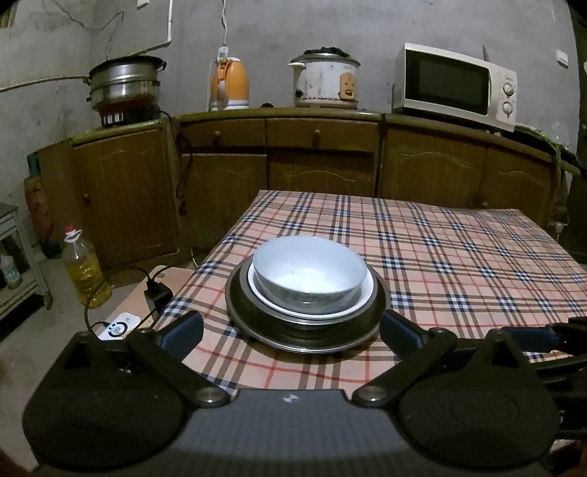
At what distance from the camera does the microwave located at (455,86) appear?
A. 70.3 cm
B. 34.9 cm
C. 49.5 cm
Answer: A
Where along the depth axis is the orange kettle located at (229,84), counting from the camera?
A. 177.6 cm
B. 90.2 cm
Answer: B
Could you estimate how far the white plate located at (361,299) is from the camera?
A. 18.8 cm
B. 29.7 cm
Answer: B
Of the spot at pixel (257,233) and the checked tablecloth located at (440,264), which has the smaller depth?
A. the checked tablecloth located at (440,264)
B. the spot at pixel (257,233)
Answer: A
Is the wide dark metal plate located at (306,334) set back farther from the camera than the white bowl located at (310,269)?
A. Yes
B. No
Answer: B
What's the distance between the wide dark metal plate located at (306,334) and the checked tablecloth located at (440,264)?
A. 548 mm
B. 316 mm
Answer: B
